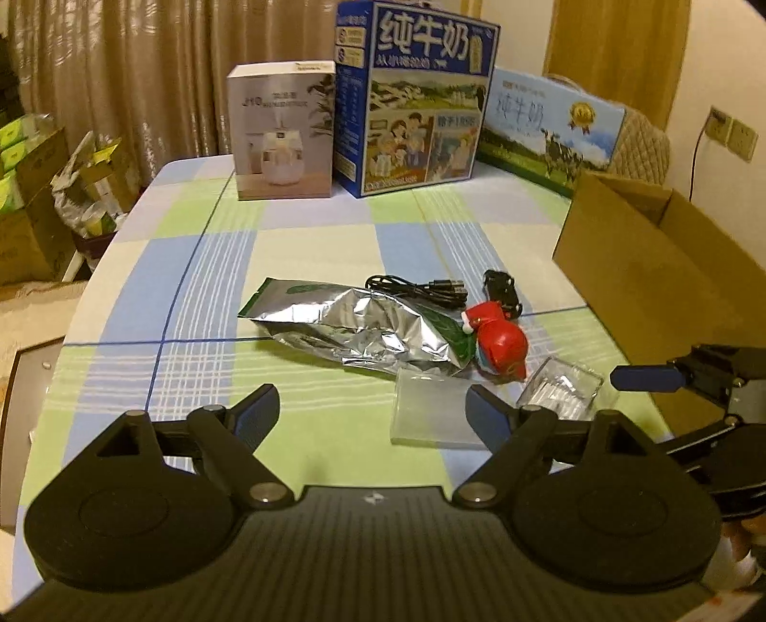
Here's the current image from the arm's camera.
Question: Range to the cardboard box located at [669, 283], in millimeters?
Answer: Approximately 237 mm.

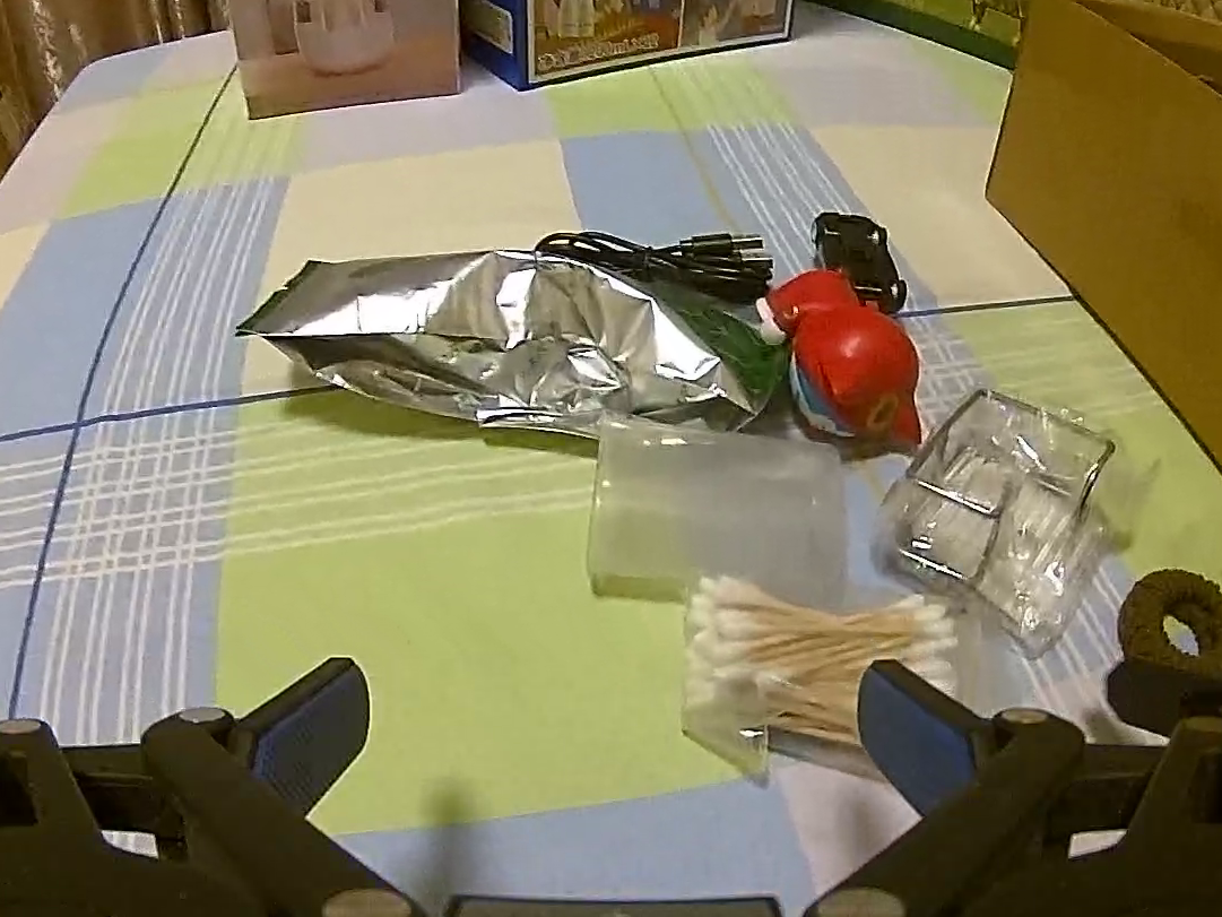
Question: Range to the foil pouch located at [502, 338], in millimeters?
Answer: Approximately 277 mm.

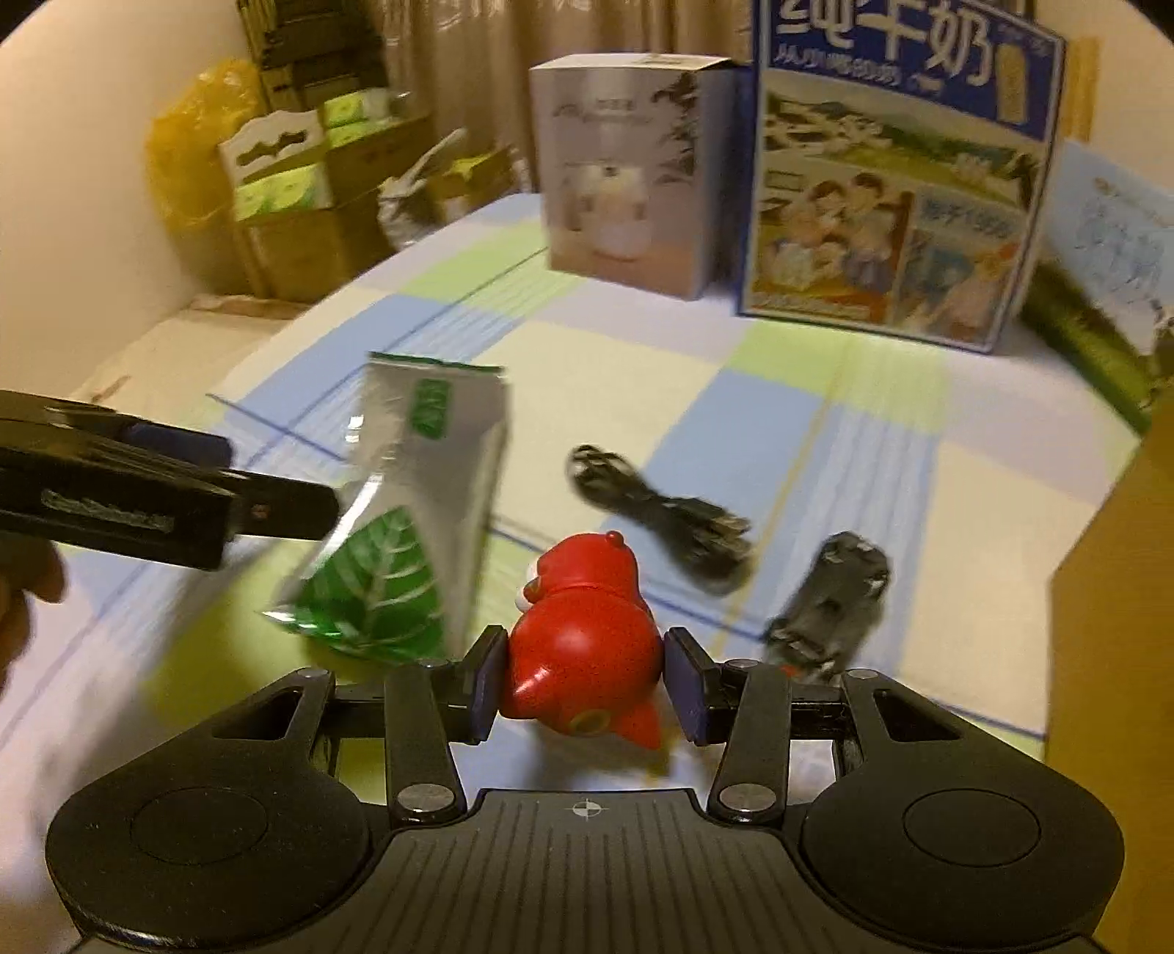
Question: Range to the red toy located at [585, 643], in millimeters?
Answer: Approximately 122 mm.

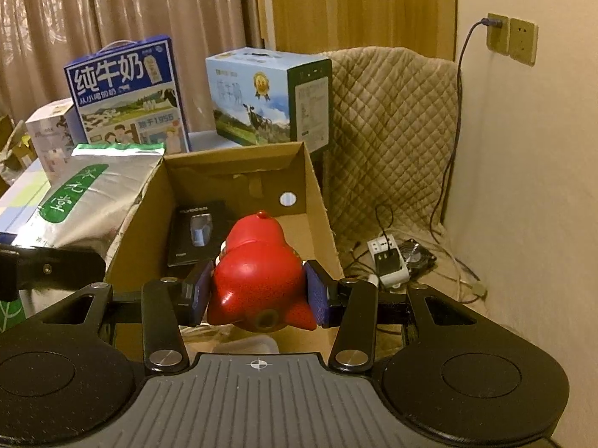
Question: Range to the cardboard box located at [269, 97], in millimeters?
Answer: Approximately 577 mm.

